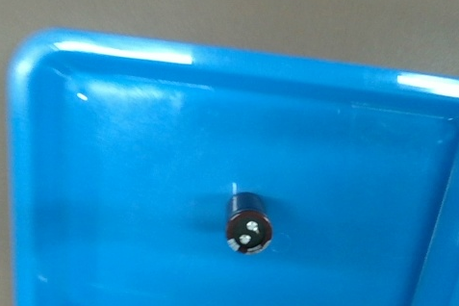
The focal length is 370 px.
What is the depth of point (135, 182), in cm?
28.1
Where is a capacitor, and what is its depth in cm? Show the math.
Location: (248, 225)
Opposite edges: (227, 223), (270, 223)
Size in pixels = 270 - 227 = 43 px
Actual size ≈ 2.7 cm
Depth = focal length × actual size / size in pixels = 370 × 2.7 / 43 = 23.2 cm
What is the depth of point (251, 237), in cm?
23.9
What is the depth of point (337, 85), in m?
0.230
